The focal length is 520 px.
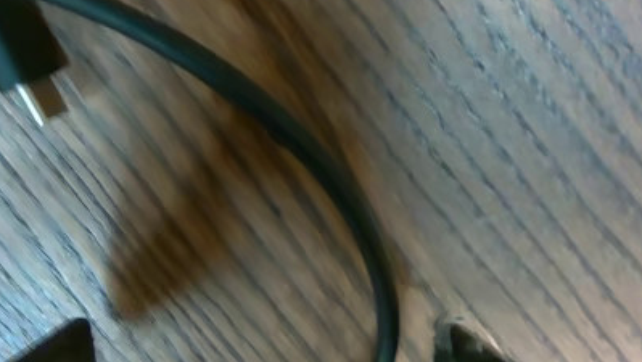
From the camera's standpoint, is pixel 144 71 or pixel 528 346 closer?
pixel 144 71

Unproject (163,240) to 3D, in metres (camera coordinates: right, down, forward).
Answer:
(-0.031, 0.012, 0.099)

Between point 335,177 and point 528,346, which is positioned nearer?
point 335,177

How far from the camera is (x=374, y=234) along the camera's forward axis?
0.343ft

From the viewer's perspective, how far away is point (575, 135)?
4.11 inches

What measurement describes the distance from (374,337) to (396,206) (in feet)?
0.097

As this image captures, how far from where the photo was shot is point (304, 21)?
3.54 inches

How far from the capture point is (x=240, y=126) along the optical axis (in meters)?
0.094

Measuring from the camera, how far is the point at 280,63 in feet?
0.300

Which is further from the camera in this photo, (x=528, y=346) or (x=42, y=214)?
(x=528, y=346)

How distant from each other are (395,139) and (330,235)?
23 millimetres

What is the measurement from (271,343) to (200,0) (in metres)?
0.070

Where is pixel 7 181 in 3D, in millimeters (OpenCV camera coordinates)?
(-58, 0, 91)

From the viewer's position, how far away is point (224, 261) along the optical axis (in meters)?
0.103

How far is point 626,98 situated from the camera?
103 millimetres

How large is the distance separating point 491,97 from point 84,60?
74 millimetres

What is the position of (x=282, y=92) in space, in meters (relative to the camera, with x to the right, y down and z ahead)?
(-0.007, -0.016, 0.093)

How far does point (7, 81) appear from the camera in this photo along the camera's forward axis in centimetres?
7.7

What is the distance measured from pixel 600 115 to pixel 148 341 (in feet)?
0.327

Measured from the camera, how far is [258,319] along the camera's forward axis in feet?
0.354

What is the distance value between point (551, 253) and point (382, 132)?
0.148 ft
